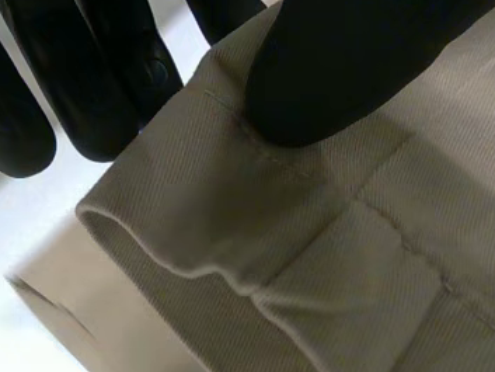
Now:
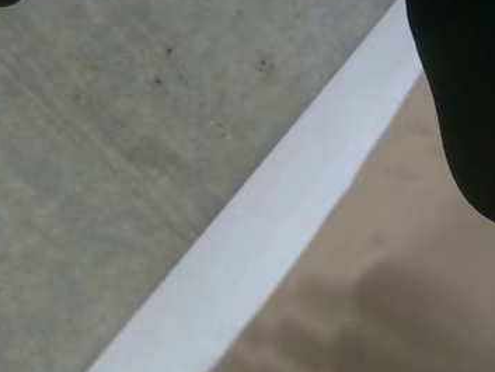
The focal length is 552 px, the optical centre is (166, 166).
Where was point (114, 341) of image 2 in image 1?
out of view
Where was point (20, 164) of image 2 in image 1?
out of view
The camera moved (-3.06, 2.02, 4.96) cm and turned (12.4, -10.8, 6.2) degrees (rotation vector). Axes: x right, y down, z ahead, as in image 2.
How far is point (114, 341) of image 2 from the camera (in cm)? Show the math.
Match in image 1: out of view, so can't triangulate
Depth by eye ≈ 56.7 cm
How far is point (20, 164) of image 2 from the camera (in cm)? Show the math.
Match in image 1: out of view, so can't triangulate
Depth by eye ≈ 56.7 cm
